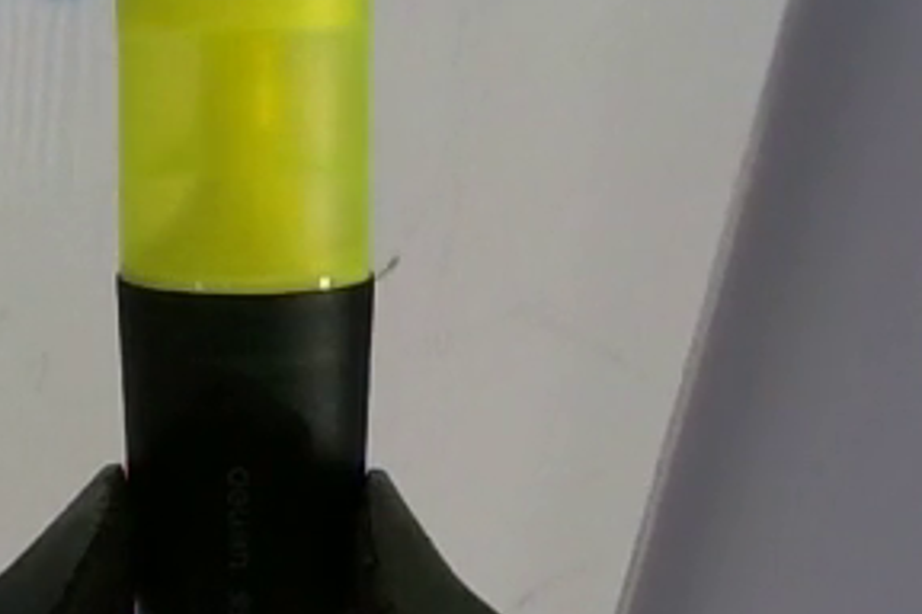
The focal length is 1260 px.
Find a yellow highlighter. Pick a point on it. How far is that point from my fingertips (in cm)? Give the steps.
Where the fingertips would meet: pixel (245, 491), depth: about 14.9 cm
Yellow highlighter: pixel (244, 62), depth: about 12.2 cm
Ahead = object depth - fingertip depth = 12.2 - 14.9 = -2.7 cm
Right of the fingertips: about 0.1 cm
Down from the fingertips: about -4.5 cm
Straight-line distance = sqrt(ahead^2 + right^2 + down^2) = sqrt((-2.7)^2 + 0.1^2 + (-4.5)^2) = 5.2 cm
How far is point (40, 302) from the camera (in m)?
0.277
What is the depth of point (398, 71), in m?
0.318
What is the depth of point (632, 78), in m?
0.382
